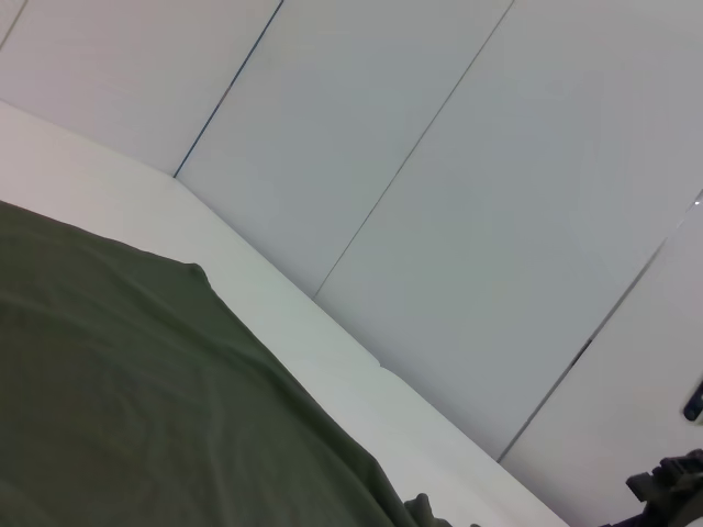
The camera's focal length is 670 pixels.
The distance from the camera to the point at <603, 412> is 0.86 metres.
The distance from the camera to the point at <568, 366> is 0.89 metres.
The distance from the camera to the point at <471, 194> is 0.99 metres.
The distance from the camera to the point at <460, 223> is 0.99 metres.
The distance from the camera to the point at <20, 192> is 0.68 metres.
The distance from the camera to the point at <62, 339> is 0.47 metres.
